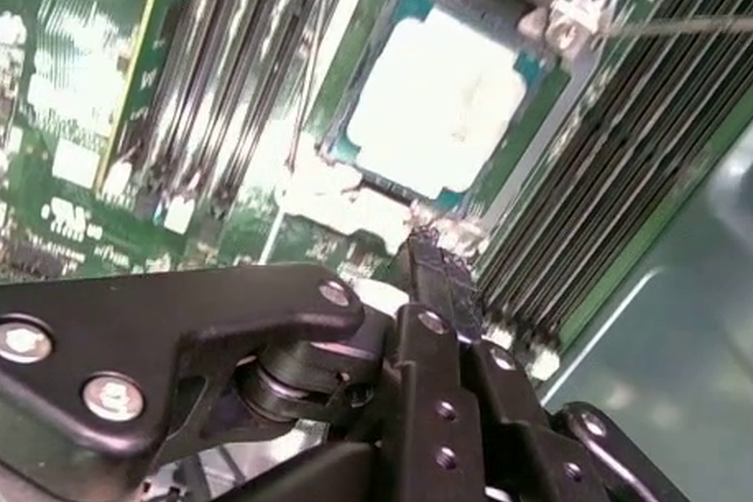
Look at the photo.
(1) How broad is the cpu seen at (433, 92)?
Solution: 4.3 cm
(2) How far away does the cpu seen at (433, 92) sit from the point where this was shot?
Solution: 18.9 cm
